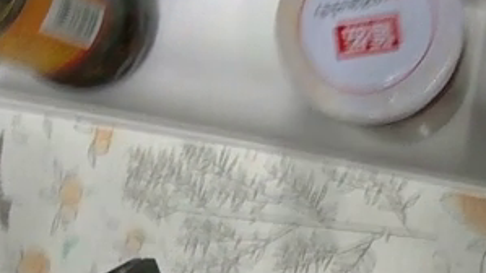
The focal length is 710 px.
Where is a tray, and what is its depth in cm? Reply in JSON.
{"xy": [210, 91], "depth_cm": 33.7}
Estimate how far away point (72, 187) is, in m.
0.353
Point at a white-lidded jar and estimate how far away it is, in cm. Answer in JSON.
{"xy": [369, 13], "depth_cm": 22.4}
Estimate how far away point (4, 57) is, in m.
0.270
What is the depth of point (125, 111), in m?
0.345
